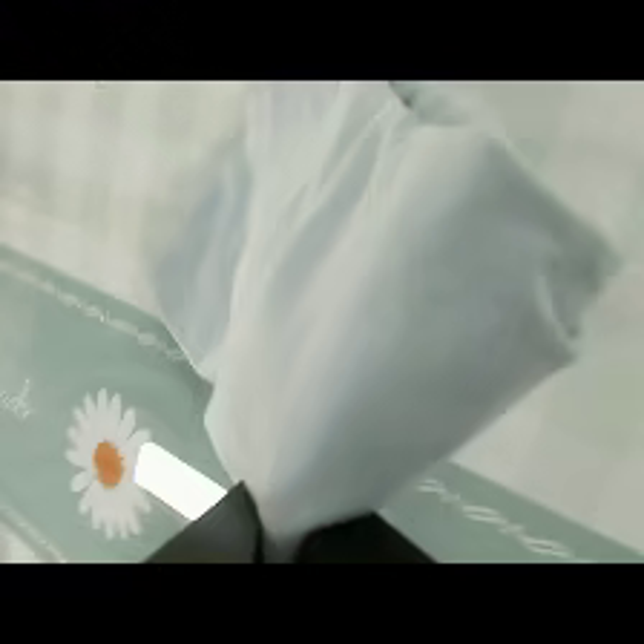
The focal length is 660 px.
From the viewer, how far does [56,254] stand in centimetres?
54.9

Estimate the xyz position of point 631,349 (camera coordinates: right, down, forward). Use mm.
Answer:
(148, -4, 278)

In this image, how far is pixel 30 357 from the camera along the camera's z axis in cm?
59.5

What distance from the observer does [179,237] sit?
0.46 meters

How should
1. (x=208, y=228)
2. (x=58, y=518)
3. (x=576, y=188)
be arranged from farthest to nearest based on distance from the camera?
1. (x=58, y=518)
2. (x=208, y=228)
3. (x=576, y=188)

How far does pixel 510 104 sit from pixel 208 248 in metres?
0.21

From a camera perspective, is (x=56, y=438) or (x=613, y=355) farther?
(x=56, y=438)

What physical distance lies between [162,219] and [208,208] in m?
0.05

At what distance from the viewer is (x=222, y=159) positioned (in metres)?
0.42

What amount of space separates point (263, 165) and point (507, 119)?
15.2cm

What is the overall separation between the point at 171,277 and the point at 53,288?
150 millimetres

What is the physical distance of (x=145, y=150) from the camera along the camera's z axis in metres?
0.47

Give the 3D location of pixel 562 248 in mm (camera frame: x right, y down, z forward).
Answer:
(125, -48, 292)

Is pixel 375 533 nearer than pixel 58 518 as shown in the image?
Yes

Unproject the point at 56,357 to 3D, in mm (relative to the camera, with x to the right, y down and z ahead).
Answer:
(-193, 0, 569)

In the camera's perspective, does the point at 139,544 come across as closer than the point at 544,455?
No

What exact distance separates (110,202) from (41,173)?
0.09 metres

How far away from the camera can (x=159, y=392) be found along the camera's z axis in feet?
1.60

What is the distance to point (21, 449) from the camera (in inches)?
24.66

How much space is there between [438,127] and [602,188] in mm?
83

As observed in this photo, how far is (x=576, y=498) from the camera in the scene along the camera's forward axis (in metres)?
0.30

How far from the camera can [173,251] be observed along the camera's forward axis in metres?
0.46

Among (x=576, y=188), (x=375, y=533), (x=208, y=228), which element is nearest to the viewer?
(x=375, y=533)
